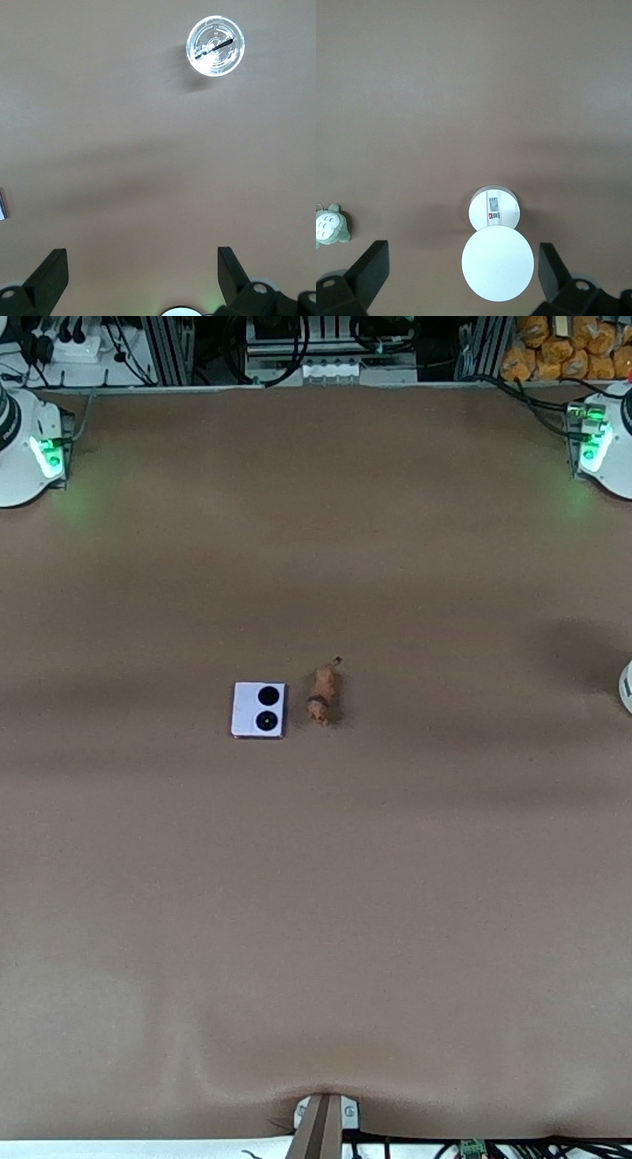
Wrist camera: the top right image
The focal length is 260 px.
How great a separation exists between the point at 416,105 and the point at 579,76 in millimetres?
367

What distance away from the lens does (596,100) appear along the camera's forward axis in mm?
557

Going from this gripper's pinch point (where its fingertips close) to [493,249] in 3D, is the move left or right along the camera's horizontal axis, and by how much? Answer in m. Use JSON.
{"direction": "right", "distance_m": 0.038}

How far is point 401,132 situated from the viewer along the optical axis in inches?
23.47

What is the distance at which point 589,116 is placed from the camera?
56.5 centimetres

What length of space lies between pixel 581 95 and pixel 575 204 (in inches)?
10.01

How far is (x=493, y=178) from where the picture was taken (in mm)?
603

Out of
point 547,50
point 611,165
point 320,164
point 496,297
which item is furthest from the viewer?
point 320,164

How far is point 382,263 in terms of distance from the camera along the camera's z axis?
14.5cm

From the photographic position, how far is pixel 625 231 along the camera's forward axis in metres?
0.61

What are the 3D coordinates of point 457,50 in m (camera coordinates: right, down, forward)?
(-0.036, -0.234, 0.556)

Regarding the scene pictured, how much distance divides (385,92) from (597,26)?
0.48 metres

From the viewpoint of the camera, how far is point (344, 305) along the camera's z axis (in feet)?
0.28

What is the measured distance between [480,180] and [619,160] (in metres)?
0.33

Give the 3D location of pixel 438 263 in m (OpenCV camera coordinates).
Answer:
(-0.090, 0.271, 0.652)

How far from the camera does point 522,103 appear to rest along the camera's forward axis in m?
0.57

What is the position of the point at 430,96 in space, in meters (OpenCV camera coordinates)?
(-0.098, -0.138, 0.577)

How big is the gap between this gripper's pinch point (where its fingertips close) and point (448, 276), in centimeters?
55.3

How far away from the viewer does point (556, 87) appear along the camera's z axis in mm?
558

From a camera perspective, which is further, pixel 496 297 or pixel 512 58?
pixel 512 58

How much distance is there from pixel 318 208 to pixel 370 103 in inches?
11.78

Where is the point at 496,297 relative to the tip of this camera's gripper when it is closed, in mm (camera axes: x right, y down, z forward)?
(41, 155, 232)

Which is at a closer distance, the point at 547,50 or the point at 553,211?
the point at 547,50

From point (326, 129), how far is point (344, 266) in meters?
0.36

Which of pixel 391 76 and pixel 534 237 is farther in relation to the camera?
pixel 534 237

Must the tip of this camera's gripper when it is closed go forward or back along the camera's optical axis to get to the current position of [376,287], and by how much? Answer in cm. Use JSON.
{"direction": "back", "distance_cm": 3.0}

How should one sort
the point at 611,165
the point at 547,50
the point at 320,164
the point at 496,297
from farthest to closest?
the point at 320,164 → the point at 611,165 → the point at 547,50 → the point at 496,297
